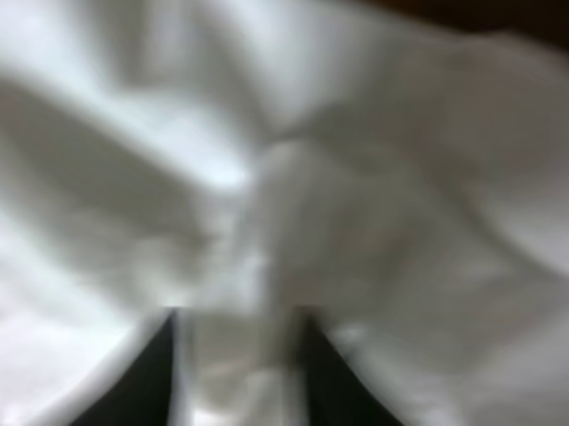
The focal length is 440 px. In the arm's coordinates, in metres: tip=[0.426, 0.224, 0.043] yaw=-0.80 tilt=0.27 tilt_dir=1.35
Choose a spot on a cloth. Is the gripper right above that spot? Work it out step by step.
Cloth: at (137, 132)
Going straight down, the gripper lands at: (257, 280)
Offset right in the image ≈ -0.036 m
Offset up in the image ≈ 0.040 m
Image right, in the arm's axes = (cos(yaw), sin(yaw)) = (cos(-0.80), sin(-0.80)) = (0.697, -0.717)
Image up, in the arm's axes = (-sin(yaw), cos(yaw)) = (0.717, 0.697)
Move = offset right × image right + offset up × image up = -0.036 × (0.697, -0.717) + 0.040 × (0.717, 0.697) = (0.004, 0.054) m
Goal = tip + move = (0.426, 0.224) + (0.004, 0.054) = (0.430, 0.278) m
Distance to move = √(0.004² + 0.054²) = 0.054 m
Lined up (within 0.02 m)? 0.054 ≥ 0.02, so no
